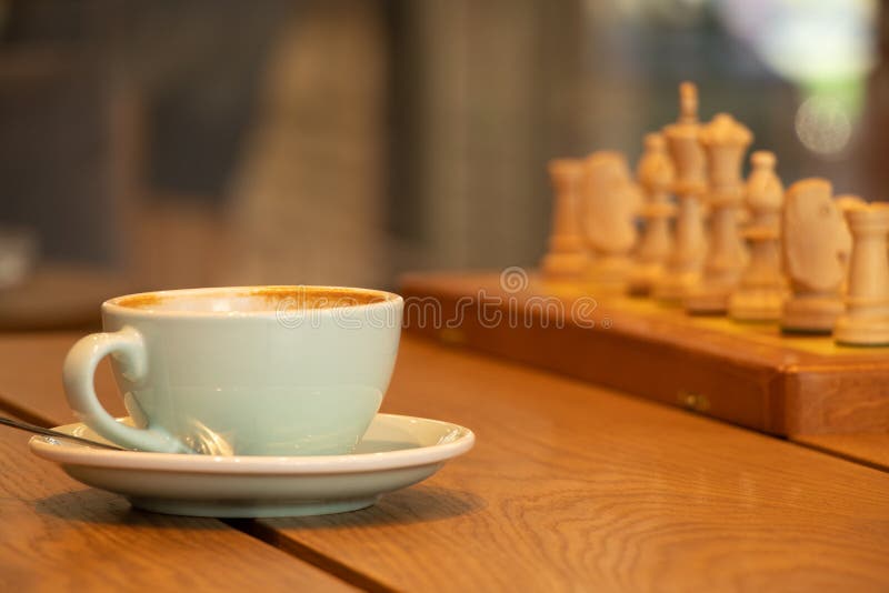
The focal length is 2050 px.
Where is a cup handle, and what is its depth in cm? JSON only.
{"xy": [89, 399], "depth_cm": 69.0}
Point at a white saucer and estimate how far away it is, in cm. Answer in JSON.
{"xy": [263, 474], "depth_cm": 67.2}
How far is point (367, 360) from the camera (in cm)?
70.8
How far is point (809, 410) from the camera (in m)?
0.869
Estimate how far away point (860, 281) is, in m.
0.947
